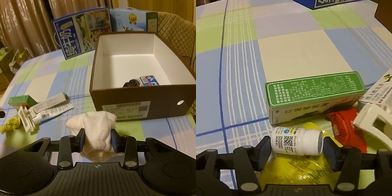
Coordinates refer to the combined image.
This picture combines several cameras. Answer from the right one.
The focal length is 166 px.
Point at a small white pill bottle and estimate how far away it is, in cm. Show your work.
Position in the image: (296, 141)
Edge pixels: (296, 155), (297, 127)
Size in pixels = √((297 − 296)² + (155 − 127)²) = 28 px
Actual size ≈ 2.6 cm
Depth = focal length × actual size / size in pixels = 166 × 2.6 / 28 = 15.4 cm
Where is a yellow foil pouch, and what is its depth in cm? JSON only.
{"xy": [302, 169], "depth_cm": 16.0}
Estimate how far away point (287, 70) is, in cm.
26.2
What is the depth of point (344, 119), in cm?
19.4
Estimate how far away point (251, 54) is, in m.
0.277
